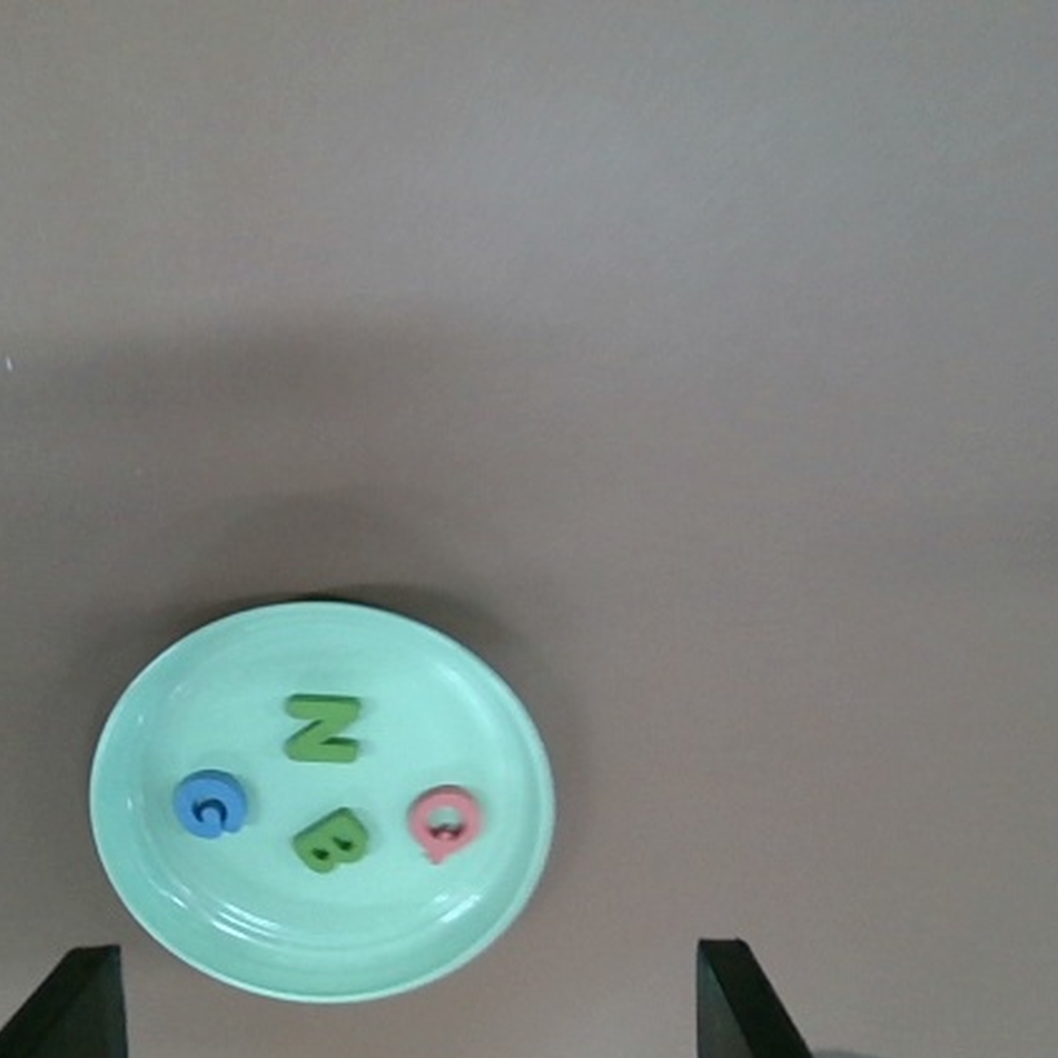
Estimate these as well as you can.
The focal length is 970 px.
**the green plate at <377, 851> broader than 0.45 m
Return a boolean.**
False

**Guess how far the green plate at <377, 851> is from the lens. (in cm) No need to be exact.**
45 cm

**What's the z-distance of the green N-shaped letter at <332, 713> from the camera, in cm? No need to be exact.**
42 cm

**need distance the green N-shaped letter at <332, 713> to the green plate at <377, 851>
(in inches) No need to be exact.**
3 in

